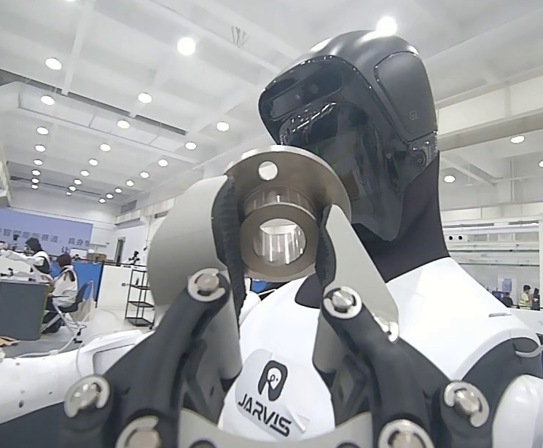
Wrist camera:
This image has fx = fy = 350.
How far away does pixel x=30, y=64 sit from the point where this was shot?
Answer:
Its depth is about 575 cm.
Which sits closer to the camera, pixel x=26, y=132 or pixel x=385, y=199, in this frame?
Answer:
Pixel x=385, y=199, by the look of it.
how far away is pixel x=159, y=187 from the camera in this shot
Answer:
It's roughly 773 cm from the lens.
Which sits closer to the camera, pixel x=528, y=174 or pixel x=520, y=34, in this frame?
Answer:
Pixel x=520, y=34, by the look of it.
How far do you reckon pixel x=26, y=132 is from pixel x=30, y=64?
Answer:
~159 cm
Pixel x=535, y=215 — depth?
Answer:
That's 673 cm.
